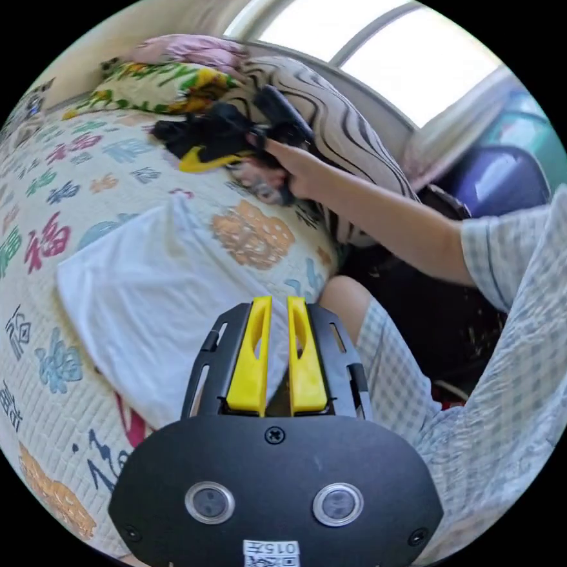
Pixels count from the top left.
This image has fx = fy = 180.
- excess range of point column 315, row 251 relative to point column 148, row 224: 26 cm.
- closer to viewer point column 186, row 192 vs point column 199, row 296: Point column 199, row 296.
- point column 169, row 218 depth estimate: 37 cm.
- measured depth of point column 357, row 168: 52 cm.
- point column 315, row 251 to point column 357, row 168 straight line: 32 cm.
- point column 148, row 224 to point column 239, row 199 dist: 29 cm.
